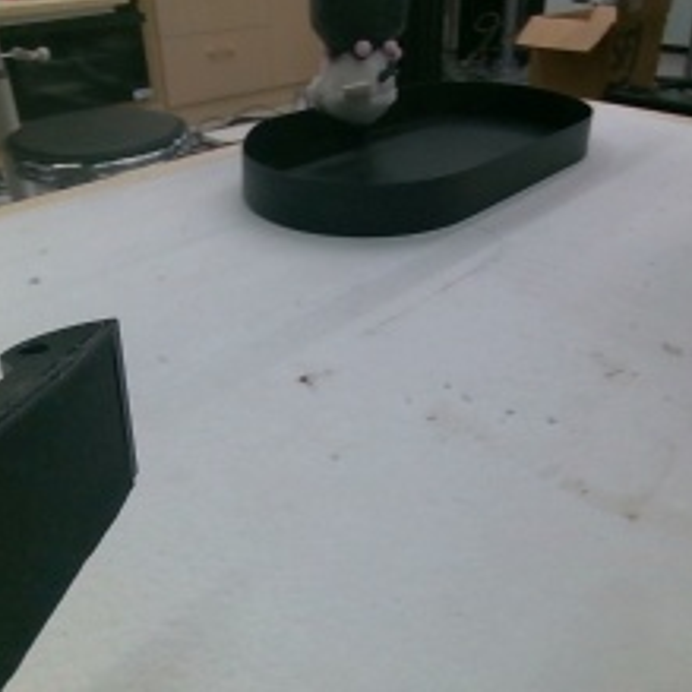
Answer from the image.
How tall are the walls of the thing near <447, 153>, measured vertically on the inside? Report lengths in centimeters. 3 cm
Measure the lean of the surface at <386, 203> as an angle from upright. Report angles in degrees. 2 deg
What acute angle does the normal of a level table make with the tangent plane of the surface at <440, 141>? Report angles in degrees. 89 deg
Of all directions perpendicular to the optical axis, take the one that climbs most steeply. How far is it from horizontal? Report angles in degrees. 57 deg
